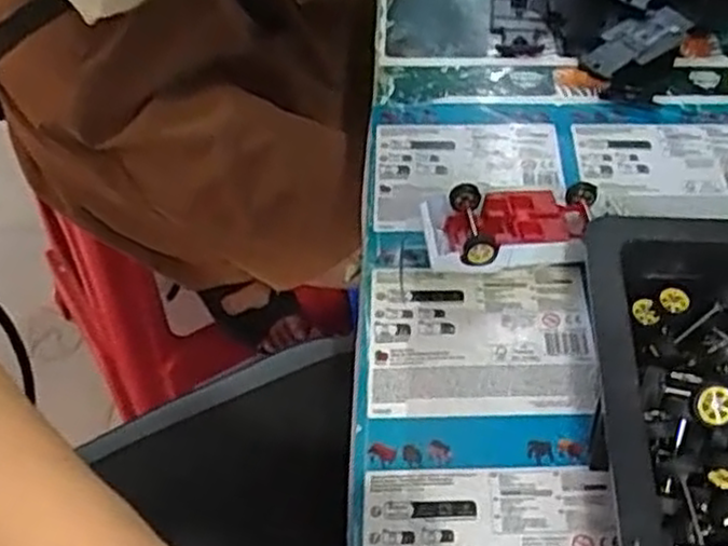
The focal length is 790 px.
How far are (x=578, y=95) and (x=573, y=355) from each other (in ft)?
0.815

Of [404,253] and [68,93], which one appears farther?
[68,93]

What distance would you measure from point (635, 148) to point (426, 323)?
8.84 inches

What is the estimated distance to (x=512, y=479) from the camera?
410mm

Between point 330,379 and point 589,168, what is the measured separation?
25.4 centimetres

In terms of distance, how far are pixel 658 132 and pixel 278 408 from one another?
0.352 metres

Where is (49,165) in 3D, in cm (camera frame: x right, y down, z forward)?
(-31.9, -10.9, 87.2)

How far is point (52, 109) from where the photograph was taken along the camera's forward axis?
31.99 inches

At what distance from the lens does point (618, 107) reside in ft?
1.954

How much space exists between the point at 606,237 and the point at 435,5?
1.284 ft

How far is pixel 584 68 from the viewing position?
622 millimetres

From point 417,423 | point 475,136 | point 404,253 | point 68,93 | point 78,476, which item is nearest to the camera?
point 78,476

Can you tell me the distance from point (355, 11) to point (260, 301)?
16.05 inches

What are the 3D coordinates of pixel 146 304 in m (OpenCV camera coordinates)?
(-0.288, 0.045, 1.117)

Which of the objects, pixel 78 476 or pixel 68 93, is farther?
pixel 68 93

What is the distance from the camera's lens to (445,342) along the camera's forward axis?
1.535 feet

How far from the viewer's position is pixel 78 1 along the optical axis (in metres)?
0.712

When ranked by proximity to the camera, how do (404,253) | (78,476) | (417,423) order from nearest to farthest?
1. (78,476)
2. (417,423)
3. (404,253)

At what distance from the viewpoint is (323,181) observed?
32.76 inches

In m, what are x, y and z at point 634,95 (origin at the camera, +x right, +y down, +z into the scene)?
(0.211, -0.138, 0.600)

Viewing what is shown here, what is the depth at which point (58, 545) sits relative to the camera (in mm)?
321

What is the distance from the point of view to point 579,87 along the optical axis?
2.018 ft

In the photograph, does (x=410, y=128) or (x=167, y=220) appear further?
(x=167, y=220)
